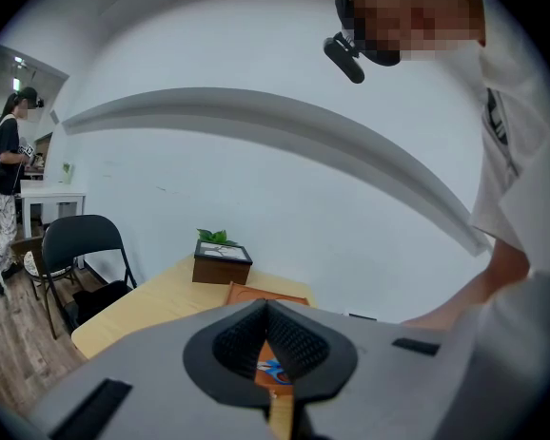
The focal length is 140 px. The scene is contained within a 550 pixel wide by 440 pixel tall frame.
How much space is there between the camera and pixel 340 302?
0.70 meters

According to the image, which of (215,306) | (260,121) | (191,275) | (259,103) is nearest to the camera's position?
(215,306)

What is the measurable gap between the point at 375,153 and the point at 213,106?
874mm

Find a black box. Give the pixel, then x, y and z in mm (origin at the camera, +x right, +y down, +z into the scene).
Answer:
[222, 262], at (-184, 149, 465)

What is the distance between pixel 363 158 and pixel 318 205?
1.143 feet

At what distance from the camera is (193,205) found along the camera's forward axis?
0.68m

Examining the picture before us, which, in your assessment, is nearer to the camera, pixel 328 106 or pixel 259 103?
pixel 328 106

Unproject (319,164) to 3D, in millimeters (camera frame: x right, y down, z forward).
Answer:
(210, -262, 650)

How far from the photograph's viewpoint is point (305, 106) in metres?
0.50

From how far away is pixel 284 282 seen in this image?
65.8 centimetres

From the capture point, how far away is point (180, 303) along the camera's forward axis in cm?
32.2

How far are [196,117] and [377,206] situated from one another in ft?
3.52

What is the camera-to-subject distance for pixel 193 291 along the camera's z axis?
0.39 metres

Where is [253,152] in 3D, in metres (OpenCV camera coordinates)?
(-0.099, -0.326, 0.652)

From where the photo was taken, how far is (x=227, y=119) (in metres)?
0.64

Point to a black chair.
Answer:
(79, 242)

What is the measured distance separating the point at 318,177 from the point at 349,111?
31.5cm

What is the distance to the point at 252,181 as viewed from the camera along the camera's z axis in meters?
0.66

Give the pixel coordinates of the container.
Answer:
(265,297)

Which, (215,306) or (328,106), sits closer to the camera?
(215,306)
